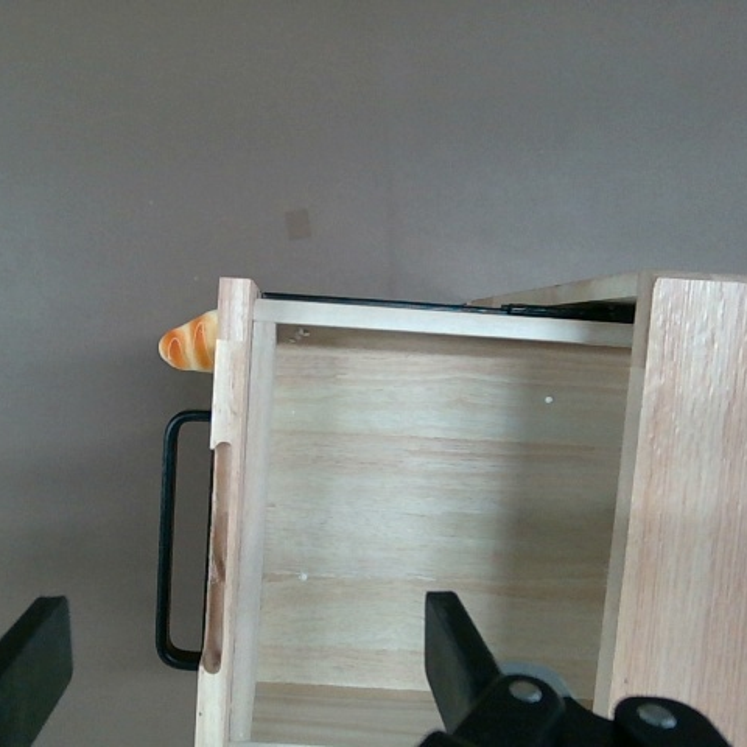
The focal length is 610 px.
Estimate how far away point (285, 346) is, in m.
0.420
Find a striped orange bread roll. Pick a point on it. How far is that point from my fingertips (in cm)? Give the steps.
Where the fingertips would meet: at (243, 576), depth ≈ 16.3 cm
Striped orange bread roll: at (184, 346), depth ≈ 59.5 cm
Forward = object depth − fingertip depth = 59.5 − 16.3 = 43.2 cm
Right of the fingertips ≈ -9.0 cm
Down from the fingertips ≈ -8.8 cm
Straight-line distance = √(forward² + right² + down²) = √(43.2² + (-9.0)² + (-8.8)²) = 45.0 cm
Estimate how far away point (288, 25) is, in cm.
60.6
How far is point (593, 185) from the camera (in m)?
0.622
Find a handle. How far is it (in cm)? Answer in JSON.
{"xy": [178, 657], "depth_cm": 39.0}
